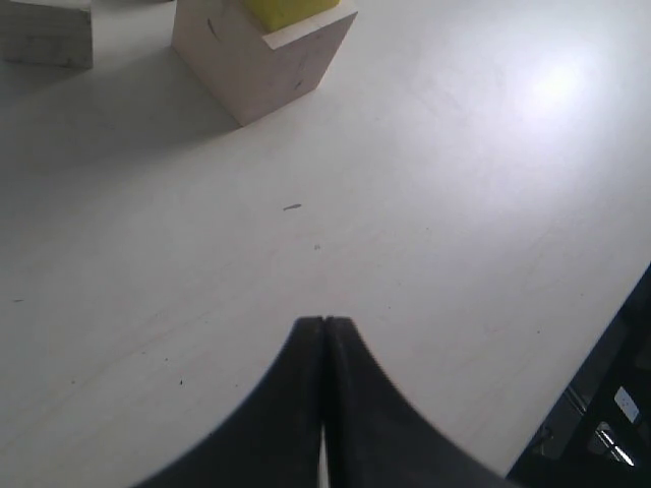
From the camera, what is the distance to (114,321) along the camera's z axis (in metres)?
0.270

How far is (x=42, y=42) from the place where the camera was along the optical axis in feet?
0.995

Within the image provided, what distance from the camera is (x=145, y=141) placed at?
1.053 feet

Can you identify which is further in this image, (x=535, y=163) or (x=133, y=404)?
(x=535, y=163)

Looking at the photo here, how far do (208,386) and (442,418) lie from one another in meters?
0.148

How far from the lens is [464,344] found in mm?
345

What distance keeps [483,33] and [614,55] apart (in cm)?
19.0

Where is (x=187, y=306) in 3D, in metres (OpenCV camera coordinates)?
(-0.078, 0.049, 0.287)

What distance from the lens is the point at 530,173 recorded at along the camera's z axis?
1.454ft

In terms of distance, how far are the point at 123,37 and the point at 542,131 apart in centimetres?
36.8

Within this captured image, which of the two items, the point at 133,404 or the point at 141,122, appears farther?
the point at 141,122

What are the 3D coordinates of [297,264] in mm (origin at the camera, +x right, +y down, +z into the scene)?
(-17, 28, 324)

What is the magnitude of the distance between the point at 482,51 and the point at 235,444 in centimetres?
49.6

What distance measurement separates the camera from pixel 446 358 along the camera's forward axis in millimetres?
335

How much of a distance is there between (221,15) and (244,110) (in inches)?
2.43

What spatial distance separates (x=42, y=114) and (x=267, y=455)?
0.304 metres

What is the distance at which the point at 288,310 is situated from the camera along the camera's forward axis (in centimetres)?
30.8

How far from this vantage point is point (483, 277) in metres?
0.375

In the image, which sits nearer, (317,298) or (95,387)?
(95,387)

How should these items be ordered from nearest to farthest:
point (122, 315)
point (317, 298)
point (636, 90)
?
point (122, 315)
point (317, 298)
point (636, 90)

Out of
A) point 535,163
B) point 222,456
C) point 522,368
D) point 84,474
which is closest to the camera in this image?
point 222,456

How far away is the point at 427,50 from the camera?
0.461m

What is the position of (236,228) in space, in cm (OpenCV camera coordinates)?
(-5.5, 0.4, 31.9)
